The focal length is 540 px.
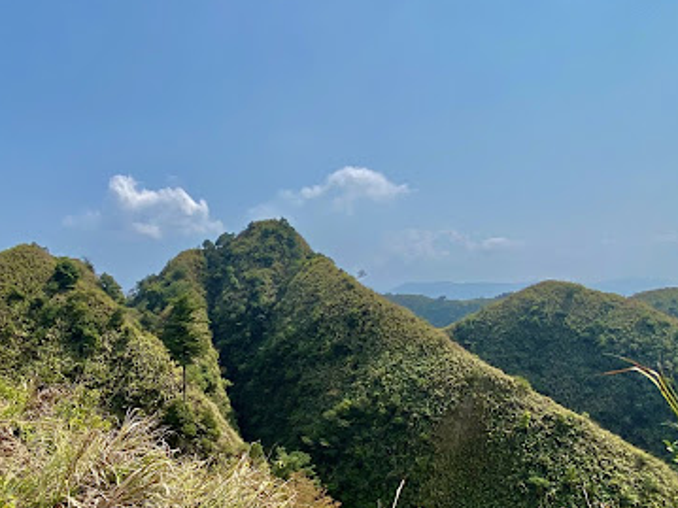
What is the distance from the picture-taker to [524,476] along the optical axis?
32.6 m

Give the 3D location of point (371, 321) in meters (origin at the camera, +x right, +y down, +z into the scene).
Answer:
(2.73, 6.72, 51.41)

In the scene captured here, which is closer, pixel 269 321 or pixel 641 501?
pixel 641 501

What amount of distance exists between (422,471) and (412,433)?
10.3ft

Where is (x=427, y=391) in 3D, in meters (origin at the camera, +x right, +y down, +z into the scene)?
(6.31, 10.41, 40.28)

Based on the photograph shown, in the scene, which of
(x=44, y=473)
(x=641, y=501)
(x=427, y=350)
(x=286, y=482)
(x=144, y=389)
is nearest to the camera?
(x=44, y=473)

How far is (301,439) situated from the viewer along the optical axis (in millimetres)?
41573

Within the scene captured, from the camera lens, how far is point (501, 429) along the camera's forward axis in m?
35.3

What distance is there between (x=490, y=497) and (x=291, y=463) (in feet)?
40.6

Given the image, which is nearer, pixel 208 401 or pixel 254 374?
pixel 208 401

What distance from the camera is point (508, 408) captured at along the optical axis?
36.2 m

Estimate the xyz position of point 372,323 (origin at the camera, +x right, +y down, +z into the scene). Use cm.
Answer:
(288, 684, 5100)

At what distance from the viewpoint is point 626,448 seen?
34.0 meters

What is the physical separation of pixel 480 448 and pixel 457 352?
1016 cm

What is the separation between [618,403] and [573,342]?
11477mm

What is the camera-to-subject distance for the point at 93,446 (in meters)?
3.30

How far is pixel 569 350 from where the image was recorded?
220 feet

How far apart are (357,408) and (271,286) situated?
37.2 meters

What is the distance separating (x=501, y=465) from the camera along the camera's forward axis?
33.8 m

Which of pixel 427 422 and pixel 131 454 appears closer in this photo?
pixel 131 454

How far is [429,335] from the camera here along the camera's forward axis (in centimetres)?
4655

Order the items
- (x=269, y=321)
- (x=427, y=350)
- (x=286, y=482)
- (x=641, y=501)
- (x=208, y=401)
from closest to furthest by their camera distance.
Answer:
1. (x=286, y=482)
2. (x=641, y=501)
3. (x=208, y=401)
4. (x=427, y=350)
5. (x=269, y=321)

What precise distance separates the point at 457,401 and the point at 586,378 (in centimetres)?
3009
